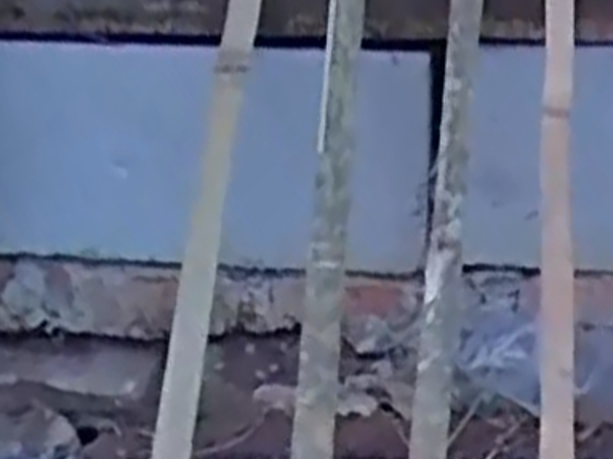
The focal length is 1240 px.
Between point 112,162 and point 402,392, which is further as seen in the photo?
point 112,162

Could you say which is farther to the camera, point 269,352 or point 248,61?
point 269,352

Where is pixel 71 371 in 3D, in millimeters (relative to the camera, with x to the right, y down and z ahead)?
(-220, 134, 1180)

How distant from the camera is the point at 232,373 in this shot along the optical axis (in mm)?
1146

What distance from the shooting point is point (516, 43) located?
100.9 cm

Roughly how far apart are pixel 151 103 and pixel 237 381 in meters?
0.271

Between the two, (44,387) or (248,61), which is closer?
(248,61)

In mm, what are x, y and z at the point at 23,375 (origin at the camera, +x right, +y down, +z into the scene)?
(-262, 135, 1172)

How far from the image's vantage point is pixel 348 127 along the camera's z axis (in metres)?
0.955

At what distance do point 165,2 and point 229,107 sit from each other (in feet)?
0.540

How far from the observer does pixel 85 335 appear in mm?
1181

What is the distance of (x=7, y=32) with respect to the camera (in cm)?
108.9

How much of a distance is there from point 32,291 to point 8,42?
24.4 cm

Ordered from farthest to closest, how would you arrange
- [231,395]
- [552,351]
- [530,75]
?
[231,395] → [530,75] → [552,351]

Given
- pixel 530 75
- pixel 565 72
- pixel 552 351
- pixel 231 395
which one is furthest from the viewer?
pixel 231 395

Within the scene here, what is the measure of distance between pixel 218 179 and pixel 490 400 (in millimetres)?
307

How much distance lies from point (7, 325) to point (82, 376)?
0.324 feet

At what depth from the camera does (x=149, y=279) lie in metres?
1.178

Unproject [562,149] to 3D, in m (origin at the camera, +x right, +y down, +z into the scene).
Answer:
(0.189, -0.059, 0.908)

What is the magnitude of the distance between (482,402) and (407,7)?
0.340 metres

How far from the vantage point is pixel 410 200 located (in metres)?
1.111

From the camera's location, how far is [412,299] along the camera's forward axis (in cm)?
113.4

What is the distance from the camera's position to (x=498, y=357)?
1.033m
